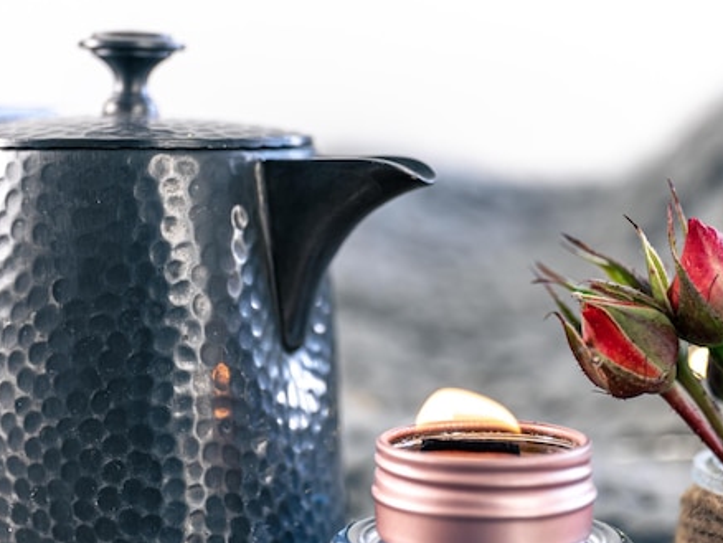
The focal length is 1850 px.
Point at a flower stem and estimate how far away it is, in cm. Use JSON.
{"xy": [715, 418], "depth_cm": 47.2}
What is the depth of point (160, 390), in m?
0.484
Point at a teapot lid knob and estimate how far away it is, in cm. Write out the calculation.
Pixel: (131, 68)
Endpoints: (129, 116), (131, 32)
Size in pixels = √((131 - 129)² + (116 - 32)²) = 84 px
Actual size ≈ 2.4 cm
Distance = focal length × actual size / size in pixels = 1850 × 2.4 / 84 = 52.9 cm
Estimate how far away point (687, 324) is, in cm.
44.7
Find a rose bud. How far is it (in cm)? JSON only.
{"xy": [722, 283], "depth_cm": 44.3}
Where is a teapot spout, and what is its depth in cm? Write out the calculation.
Pixel: (322, 218)
Endpoints: (283, 335), (367, 157)
Size in pixels = √((367 - 283)² + (335 - 157)²) = 197 px
Actual size ≈ 5.4 cm
Distance = focal length × actual size / size in pixels = 1850 × 5.4 / 197 = 50.7 cm
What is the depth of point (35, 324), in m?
0.488
